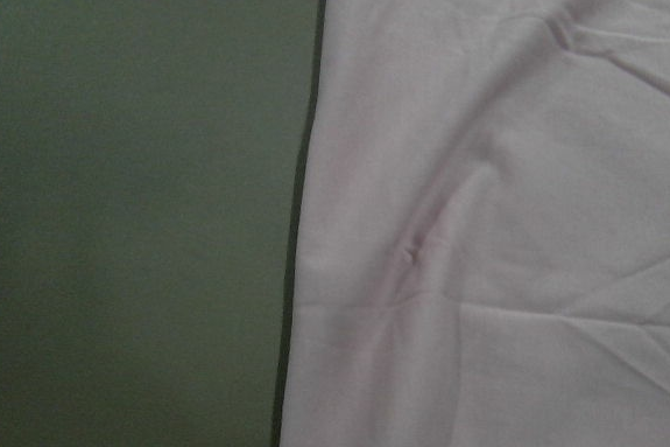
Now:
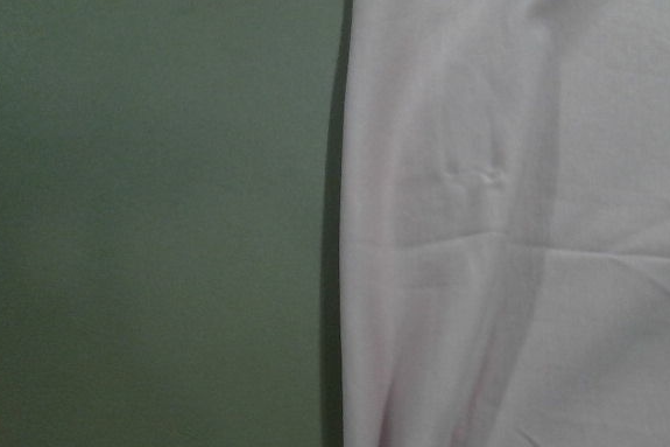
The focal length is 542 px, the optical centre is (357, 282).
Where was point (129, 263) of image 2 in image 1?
[99, 320]
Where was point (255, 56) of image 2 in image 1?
[228, 124]
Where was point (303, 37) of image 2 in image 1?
[274, 108]
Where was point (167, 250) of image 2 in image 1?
[136, 308]
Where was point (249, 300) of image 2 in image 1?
[215, 357]
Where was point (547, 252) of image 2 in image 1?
[499, 313]
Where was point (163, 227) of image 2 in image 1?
[134, 285]
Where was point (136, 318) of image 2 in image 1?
[104, 374]
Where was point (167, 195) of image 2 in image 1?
[138, 255]
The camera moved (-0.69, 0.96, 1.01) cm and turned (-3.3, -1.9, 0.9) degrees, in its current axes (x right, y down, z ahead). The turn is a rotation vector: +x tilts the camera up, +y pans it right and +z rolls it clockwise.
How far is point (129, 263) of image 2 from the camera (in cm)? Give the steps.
Same point in image 1: (99, 320)
Lens distortion: small
With the camera's turn undone = (99, 320) rotated by (3.3, 1.9, -0.9) degrees = (122, 292)
Shift in y = 292 − 263 = 29 px
Pixels from centre = 292 − 282 = 10 px
Depth = (focal length × move down − pixels from centre × move ahead) / shift = (542 × 0.96 − 10 × 1.01) / 29 = (520.32 − 10.1) / 29 = 510.22 / 29 = 17.6 cm
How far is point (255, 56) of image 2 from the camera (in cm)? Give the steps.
Same point in image 1: (228, 124)
Lens distortion: small
With the camera's turn undone = (228, 124) rotated by (3.3, 1.9, -0.9) degrees = (242, 93)
Shift in y = 93 − 56 = 37 px
Pixels from centre = 93 − 282 = -189 px
Depth = (focal length × move down − pixels from centre × move ahead) / shift = (542 × 0.96 − (-189) × 1.01) / 37 = (520.32 − (-190.89)) / 37 = 711.21 / 37 = 19.2 cm
